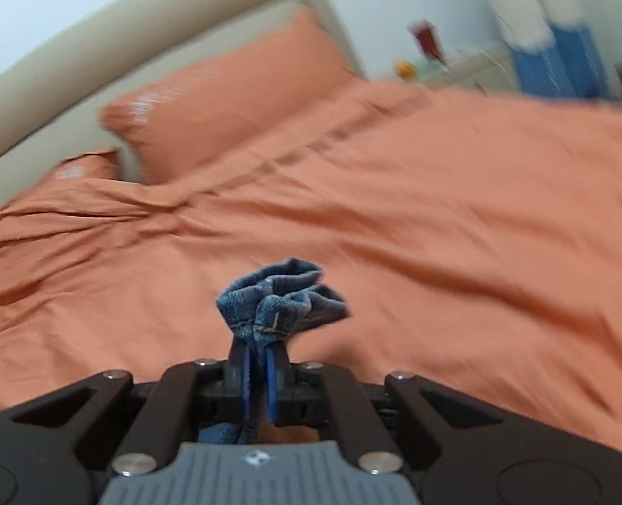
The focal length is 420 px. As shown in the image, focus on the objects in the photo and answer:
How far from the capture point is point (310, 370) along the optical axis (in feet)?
0.333

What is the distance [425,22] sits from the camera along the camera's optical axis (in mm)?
1311

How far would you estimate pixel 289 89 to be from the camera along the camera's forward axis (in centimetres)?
101.0

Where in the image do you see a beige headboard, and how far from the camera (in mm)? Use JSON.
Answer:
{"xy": [52, 63], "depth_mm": 1021}

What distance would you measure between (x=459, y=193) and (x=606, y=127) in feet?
0.818

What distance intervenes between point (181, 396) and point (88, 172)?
3.594 feet

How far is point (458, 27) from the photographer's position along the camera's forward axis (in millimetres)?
1488

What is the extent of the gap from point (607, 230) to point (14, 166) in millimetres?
1424

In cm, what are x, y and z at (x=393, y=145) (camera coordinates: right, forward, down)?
(13.9, 67.4, -17.7)

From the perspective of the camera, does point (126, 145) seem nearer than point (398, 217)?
No

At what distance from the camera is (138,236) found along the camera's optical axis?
77.6 centimetres

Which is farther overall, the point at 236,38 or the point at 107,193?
the point at 236,38

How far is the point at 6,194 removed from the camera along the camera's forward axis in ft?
3.411

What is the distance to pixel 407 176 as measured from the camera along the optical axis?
0.549 m

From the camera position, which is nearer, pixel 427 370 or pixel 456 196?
pixel 427 370

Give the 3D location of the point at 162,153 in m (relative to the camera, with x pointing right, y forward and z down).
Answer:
(-0.373, 0.993, -0.253)

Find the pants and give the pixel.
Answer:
(284, 298)

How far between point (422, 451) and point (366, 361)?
0.874 feet

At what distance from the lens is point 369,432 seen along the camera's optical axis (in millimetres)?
68
